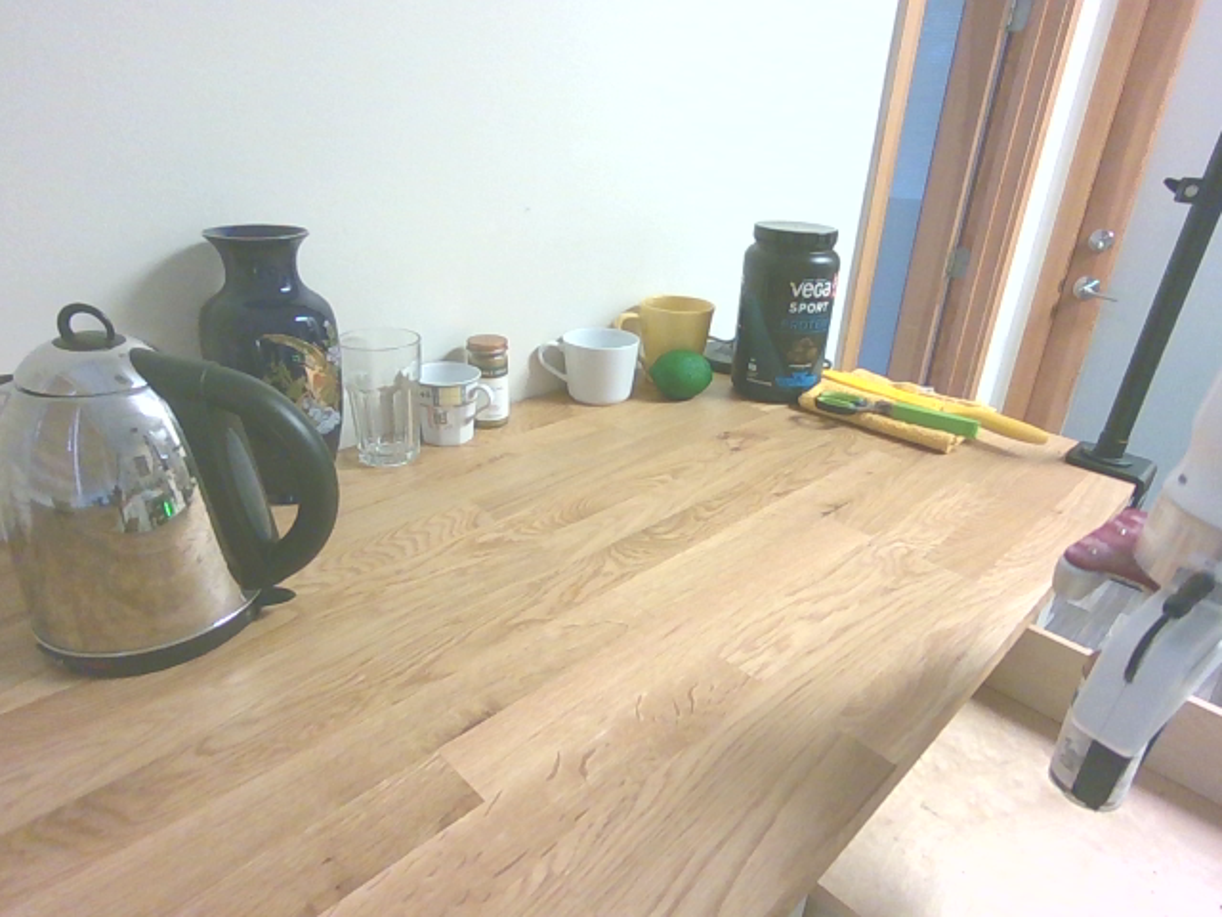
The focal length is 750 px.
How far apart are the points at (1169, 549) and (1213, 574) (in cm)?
2.4
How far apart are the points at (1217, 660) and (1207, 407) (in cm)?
16.5
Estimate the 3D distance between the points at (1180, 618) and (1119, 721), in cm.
6.4
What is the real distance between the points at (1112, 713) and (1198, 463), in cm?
14.5
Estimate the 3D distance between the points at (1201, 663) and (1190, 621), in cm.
4.5
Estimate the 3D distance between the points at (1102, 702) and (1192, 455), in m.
0.15
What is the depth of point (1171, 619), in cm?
38.3
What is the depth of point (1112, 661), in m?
0.40
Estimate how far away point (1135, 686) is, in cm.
39.6
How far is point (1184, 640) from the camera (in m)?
0.39
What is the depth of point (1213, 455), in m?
0.40
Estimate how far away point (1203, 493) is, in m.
0.40
